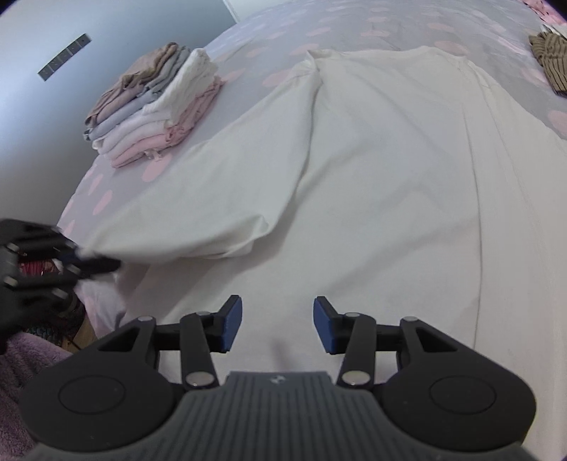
The camera is separated from the spot at pixel (293, 314) by 21.7 centimeters.
A straight line from the spot at pixel (69, 115) to the spot at pixel (100, 99) would be 122.1 centimeters long.
The spot at pixel (69, 115) appears at a camera distance of 110.4 centimeters.
In camera coordinates, the spot at pixel (262, 68) has a depth of 51.0 centimeters.
